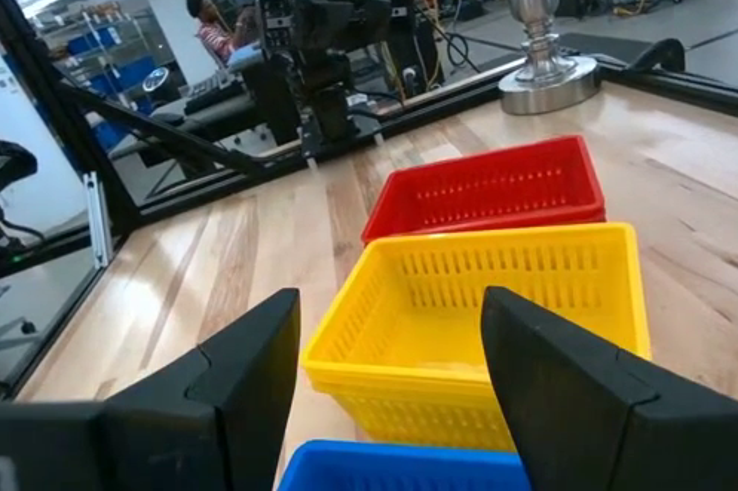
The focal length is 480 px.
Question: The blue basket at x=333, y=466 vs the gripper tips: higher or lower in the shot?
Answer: Lower

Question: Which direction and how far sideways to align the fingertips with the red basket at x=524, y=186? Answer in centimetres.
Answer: 13.7 centimetres to the right

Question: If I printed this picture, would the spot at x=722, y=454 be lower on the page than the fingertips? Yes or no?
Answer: Yes

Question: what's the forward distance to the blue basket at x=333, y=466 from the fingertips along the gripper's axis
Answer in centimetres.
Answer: Approximately 4.7 centimetres

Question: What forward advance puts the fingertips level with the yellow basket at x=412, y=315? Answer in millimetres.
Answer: Approximately 197 millimetres

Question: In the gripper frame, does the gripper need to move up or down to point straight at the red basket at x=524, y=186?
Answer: Down

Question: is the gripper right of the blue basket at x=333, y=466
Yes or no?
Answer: Yes

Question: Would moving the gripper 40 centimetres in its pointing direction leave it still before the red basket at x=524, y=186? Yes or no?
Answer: No

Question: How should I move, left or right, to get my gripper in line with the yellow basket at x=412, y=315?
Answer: Right

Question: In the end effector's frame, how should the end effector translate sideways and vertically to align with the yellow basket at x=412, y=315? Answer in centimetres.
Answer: 3.8 centimetres to the right, 12.0 centimetres down

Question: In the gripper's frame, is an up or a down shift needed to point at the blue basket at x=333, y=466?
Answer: Down

